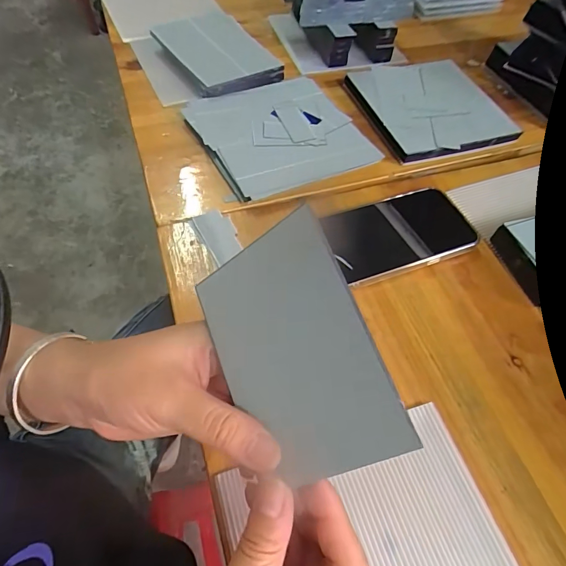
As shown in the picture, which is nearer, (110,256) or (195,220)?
(195,220)

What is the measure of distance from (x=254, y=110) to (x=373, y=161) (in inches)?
5.61

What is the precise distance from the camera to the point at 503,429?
0.911 feet

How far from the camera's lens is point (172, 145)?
0.41m

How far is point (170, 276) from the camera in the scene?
328mm

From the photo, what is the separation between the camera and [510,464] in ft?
0.87

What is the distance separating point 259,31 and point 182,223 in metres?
0.38

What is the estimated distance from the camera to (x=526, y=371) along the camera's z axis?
0.30m

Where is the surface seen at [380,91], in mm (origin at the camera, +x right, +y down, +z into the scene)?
(119, -234, 474)

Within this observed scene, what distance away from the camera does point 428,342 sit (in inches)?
12.22

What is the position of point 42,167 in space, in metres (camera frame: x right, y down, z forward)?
(-0.913, -0.439, 1.477)

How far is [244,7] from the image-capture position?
604 millimetres

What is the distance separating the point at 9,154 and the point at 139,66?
4.525ft

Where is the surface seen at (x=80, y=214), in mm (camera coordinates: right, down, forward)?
(-728, -244, 1395)

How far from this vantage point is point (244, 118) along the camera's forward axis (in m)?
0.42

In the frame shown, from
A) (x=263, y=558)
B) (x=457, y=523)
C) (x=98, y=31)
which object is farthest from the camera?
(x=98, y=31)

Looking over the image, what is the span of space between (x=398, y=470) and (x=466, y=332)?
12.5 centimetres

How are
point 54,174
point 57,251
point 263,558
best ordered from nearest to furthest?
point 263,558
point 57,251
point 54,174

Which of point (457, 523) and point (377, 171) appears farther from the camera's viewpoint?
point (377, 171)

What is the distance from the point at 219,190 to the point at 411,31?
18.24 inches

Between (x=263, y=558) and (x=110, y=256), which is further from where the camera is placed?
(x=110, y=256)

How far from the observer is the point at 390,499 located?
259mm

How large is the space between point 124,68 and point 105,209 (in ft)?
3.46
